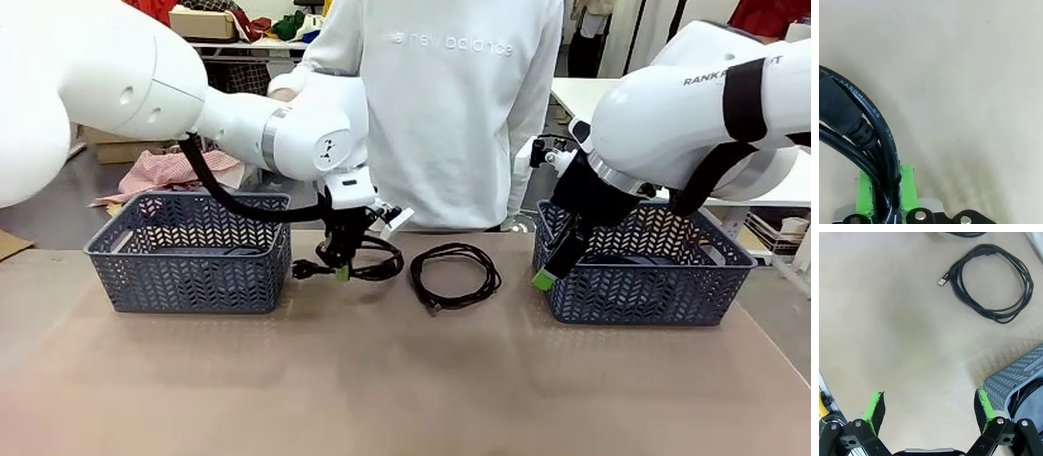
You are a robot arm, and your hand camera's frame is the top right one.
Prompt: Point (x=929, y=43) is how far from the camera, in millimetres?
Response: about 182 millimetres

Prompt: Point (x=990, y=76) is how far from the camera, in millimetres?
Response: about 199 millimetres

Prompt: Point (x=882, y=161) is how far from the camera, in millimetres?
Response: about 137 millimetres

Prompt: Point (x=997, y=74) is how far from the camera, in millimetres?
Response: about 199 millimetres

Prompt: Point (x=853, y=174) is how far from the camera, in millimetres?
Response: about 215 millimetres

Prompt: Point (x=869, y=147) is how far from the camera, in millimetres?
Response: about 132 millimetres

